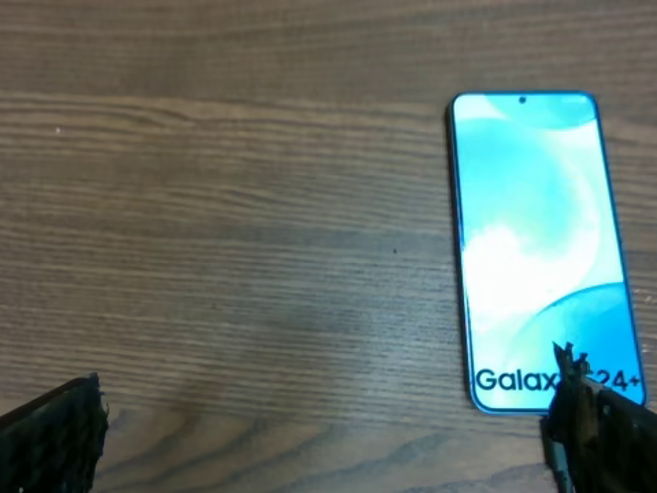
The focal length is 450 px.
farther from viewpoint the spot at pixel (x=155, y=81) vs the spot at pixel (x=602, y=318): The spot at pixel (x=155, y=81).
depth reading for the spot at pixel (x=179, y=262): 21.8 centimetres.
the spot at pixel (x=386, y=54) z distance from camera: 24.8 centimetres.
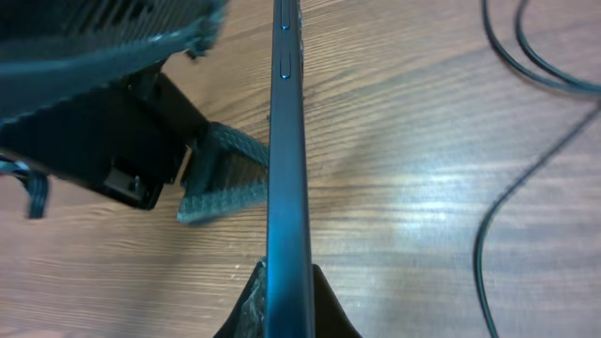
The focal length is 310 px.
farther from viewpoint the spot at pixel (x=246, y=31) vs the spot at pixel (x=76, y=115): The spot at pixel (x=246, y=31).
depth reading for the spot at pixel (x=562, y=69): 25.9 centimetres.
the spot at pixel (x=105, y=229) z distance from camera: 40.2 centimetres.
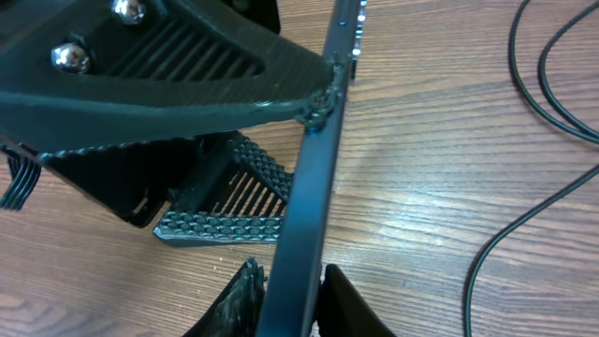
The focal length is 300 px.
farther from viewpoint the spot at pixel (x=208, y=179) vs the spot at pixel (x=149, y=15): The spot at pixel (x=208, y=179).
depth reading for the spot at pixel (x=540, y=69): 27.9 centimetres.
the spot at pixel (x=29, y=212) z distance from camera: 40.2 centimetres.
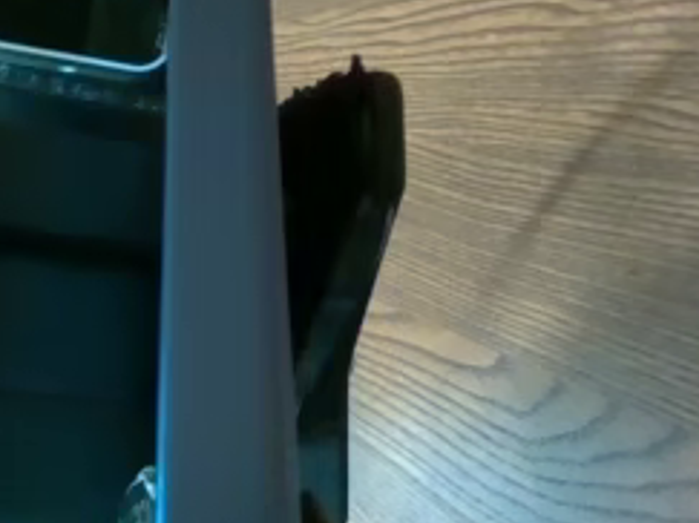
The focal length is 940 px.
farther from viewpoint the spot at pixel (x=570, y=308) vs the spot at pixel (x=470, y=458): The spot at pixel (x=470, y=458).
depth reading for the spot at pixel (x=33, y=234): 14.8 centimetres.
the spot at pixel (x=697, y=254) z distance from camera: 32.8 centimetres.
